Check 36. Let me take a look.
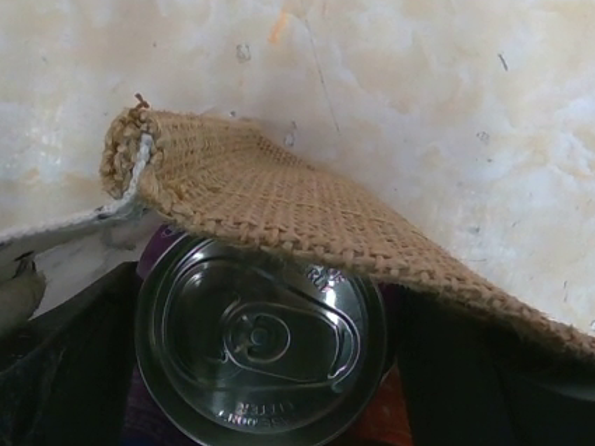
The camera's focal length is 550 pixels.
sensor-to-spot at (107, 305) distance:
12cm
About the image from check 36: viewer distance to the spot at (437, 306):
11cm
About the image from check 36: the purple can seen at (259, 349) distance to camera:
12cm
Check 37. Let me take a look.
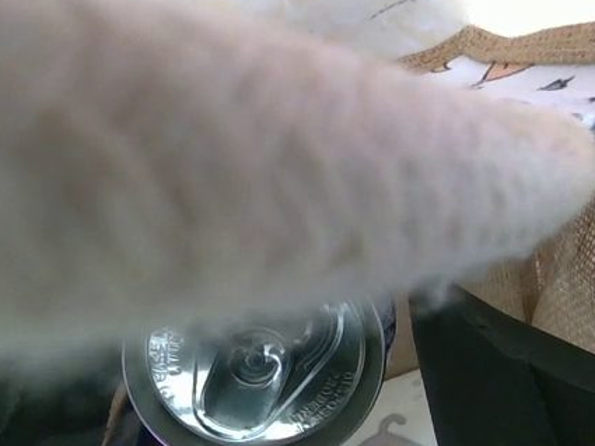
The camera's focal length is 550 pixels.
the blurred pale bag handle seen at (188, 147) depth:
8cm
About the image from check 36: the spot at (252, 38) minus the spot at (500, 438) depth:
14cm
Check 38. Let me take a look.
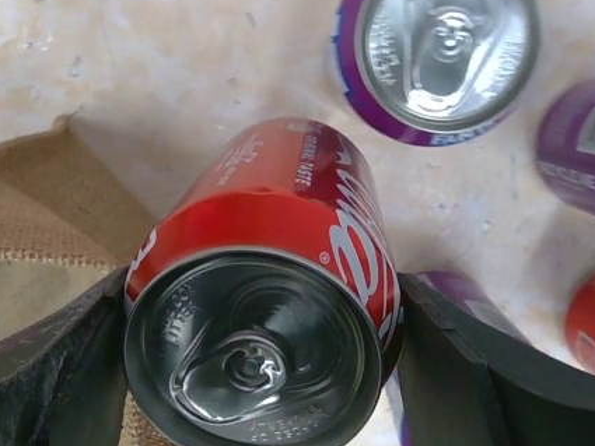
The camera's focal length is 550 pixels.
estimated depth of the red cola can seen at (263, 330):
11cm
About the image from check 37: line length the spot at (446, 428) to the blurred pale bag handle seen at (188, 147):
8cm
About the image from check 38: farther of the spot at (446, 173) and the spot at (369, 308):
the spot at (446, 173)
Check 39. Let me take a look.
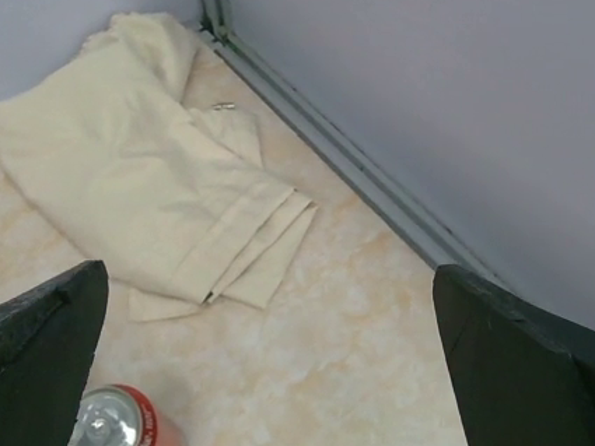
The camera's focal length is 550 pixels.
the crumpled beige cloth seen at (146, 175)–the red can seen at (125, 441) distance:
26cm
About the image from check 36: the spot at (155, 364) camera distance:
12cm
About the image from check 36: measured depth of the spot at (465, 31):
22cm
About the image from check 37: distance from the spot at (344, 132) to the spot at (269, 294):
3cm
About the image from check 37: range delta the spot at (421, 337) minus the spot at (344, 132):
3cm
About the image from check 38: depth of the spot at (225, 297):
11cm
